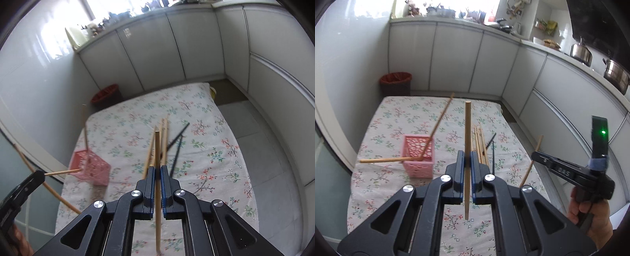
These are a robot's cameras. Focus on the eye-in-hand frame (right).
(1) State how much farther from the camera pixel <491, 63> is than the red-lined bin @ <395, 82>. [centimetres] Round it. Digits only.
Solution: 36
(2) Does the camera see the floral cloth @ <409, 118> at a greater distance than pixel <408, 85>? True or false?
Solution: false
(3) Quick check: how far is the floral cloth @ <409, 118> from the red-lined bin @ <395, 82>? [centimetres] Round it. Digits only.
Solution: 43
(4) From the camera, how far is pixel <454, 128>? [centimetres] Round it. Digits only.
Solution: 45
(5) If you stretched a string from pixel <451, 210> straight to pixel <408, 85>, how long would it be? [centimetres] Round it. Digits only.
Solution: 83
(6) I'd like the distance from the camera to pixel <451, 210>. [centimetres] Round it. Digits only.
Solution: 24
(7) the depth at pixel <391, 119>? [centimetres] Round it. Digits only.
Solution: 40
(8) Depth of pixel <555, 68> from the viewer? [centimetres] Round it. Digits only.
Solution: 62
